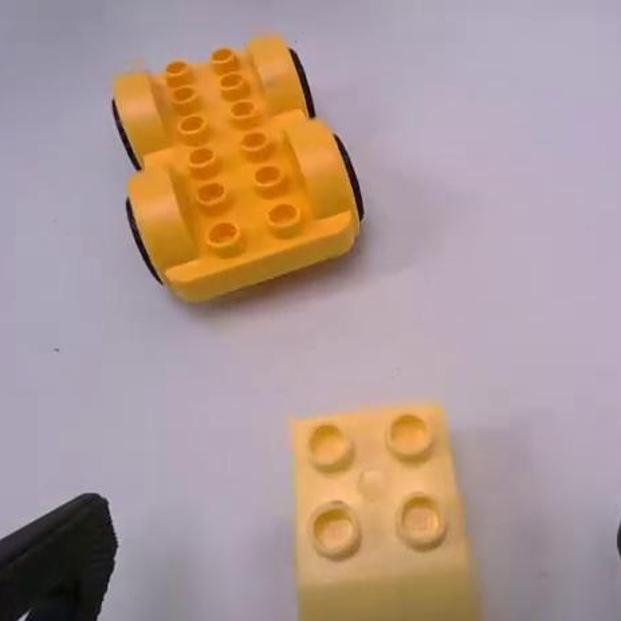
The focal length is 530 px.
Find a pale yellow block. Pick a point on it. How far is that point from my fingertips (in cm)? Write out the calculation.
Where the fingertips would meet: pixel (364, 521), depth ≈ 9.5 cm
Pale yellow block: pixel (380, 484), depth ≈ 9.8 cm
Forward = object depth − fingertip depth = 9.8 − 9.5 = 0.3 cm
Right of the fingertips ≈ 0.3 cm
Down from the fingertips ≈ -0.6 cm
Straight-line distance = √(forward² + right² + down²) = √(0.3² + 0.3² + (-0.6)²) = 0.7 cm
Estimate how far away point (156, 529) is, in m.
0.121
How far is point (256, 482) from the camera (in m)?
0.125
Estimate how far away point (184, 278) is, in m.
0.133
